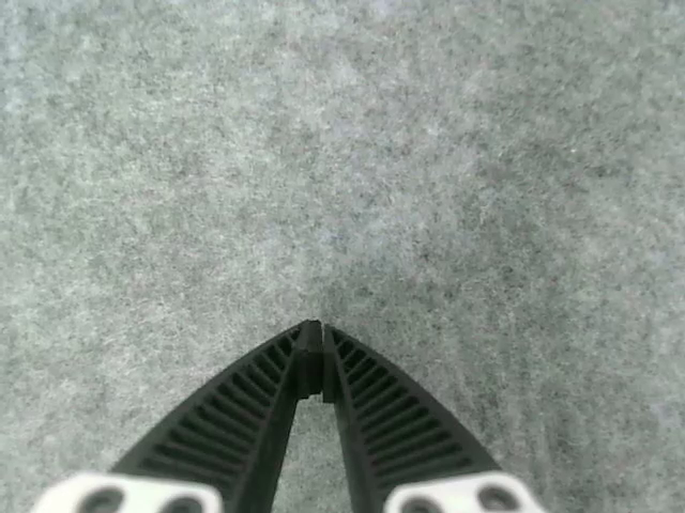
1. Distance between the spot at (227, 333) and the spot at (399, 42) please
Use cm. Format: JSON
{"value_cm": 9.7}
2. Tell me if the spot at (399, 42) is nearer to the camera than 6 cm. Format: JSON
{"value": false}
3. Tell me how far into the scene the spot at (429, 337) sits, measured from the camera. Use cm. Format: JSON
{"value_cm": 13.1}
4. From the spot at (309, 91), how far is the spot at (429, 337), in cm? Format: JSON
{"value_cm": 7.8}
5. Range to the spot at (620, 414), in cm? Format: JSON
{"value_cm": 12.7}
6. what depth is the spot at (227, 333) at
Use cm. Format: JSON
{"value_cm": 13.3}
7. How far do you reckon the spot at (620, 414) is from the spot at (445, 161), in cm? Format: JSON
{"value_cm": 8.1}
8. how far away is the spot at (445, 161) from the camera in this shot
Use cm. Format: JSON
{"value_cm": 13.6}
